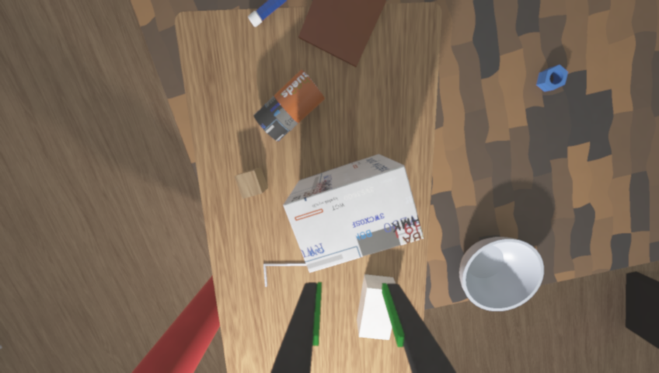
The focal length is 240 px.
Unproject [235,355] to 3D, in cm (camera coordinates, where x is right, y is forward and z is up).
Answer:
(-12.0, 31.3, -21.7)

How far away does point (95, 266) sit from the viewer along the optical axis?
4.023 ft

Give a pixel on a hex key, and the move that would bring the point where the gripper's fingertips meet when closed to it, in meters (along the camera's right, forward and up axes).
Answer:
[278,264], offset (-0.069, 0.175, -0.046)

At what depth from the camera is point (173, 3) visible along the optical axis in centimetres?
22.7

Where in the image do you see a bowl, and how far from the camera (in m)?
(500,273), 0.280 m

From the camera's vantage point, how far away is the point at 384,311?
268 millimetres

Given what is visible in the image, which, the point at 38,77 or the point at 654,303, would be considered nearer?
the point at 38,77

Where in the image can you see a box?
(353, 211)

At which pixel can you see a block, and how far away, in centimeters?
(251, 183), 23.9 centimeters

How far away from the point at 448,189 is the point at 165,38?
0.323 metres

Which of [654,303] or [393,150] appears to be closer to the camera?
[393,150]

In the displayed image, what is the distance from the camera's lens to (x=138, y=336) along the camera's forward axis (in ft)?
4.316

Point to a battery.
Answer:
(289, 106)

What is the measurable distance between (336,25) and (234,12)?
0.316 feet

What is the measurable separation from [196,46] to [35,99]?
1.427 m

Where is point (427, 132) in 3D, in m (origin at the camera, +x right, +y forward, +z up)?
(0.101, 0.252, 0.056)

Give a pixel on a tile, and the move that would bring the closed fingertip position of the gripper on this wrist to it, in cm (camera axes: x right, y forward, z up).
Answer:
[341,26], offset (0.1, 12.0, 19.3)

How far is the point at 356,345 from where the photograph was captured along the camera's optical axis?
309 millimetres

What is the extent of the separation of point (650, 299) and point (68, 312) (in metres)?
2.882

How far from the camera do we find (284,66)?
239 mm

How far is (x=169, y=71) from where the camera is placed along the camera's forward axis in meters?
0.240

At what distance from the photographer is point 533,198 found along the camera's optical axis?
267 mm

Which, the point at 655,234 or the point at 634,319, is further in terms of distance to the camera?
the point at 634,319
